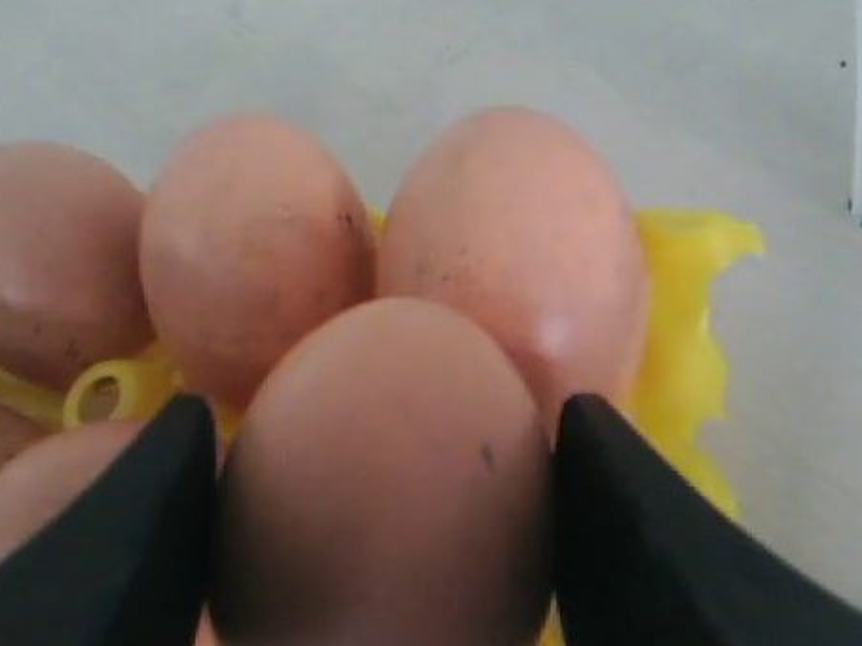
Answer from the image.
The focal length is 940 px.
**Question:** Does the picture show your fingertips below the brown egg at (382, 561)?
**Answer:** no

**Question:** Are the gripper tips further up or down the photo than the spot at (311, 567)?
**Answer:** up

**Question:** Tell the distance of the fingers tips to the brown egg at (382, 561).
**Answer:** 0.9 inches

